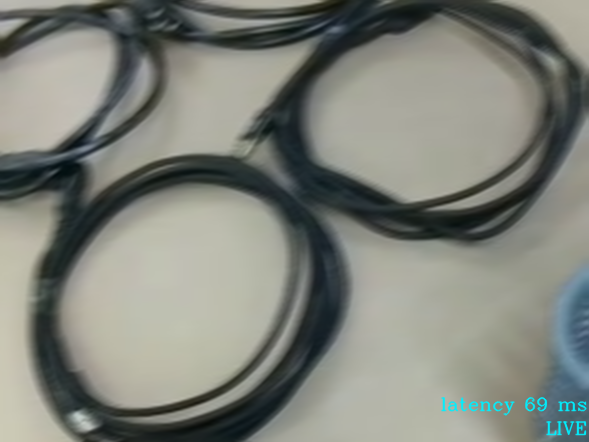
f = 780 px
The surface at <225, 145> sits 452 millimeters from the camera.
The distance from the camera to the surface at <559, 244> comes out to 394 millimeters.
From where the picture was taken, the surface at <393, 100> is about 451 millimeters away.
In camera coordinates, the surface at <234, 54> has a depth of 483 millimeters.
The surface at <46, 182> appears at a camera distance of 449 millimeters.
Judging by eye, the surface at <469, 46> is 463 millimeters from the camera.
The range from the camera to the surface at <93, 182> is 453 millimeters.
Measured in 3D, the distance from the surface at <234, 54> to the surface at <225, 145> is 68 millimeters.
